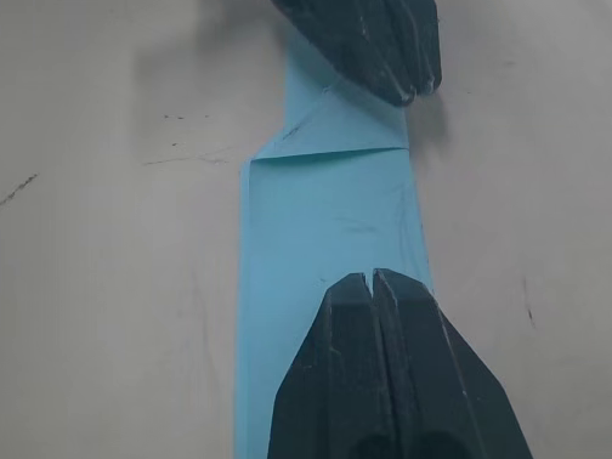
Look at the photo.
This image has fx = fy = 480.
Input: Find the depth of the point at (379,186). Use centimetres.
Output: around 11.6cm
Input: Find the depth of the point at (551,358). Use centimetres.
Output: around 8.9cm
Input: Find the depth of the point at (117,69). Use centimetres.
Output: around 14.8cm
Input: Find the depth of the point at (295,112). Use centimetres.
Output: around 13.0cm
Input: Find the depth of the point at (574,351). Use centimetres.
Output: around 8.9cm
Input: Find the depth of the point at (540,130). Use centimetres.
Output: around 11.7cm
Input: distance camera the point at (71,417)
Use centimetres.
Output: around 9.6cm
